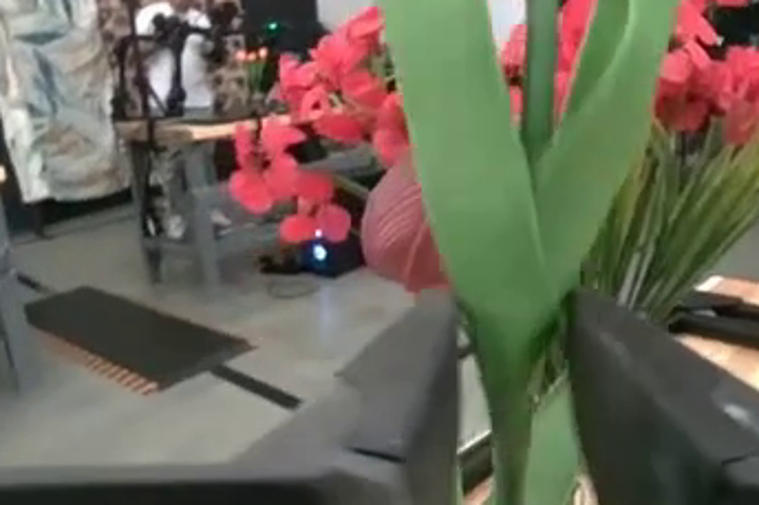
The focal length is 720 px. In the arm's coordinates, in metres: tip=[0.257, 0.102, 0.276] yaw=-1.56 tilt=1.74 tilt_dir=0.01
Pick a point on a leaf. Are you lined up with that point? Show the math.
Leaf: at (603, 129)
Spot straight below the gripper: (512, 323)
Error right in the image ≈ 0.013 m
Error up in the image ≈ -0.003 m
Image right, in the arm's axes = (cos(yaw), sin(yaw)) = (cos(-1.56), sin(-1.56)) = (0.011, -1.000)
Image up, in the arm's axes = (-sin(yaw), cos(yaw)) = (1.000, 0.011)
Move = error right * image right + error up * image up = 0.013 * (0.011, -1.000) + (-0.003) * (1.000, 0.011) = (-0.003, -0.013) m
Target = tip + move = (0.257, 0.102) + (-0.003, -0.013) = (0.254, 0.089) m
Length of the move = sqrt((-0.003)^2 + (-0.013)^2) = 0.013 m
Lined up (within 0.02 m)? 0.013 < 0.02, so yes
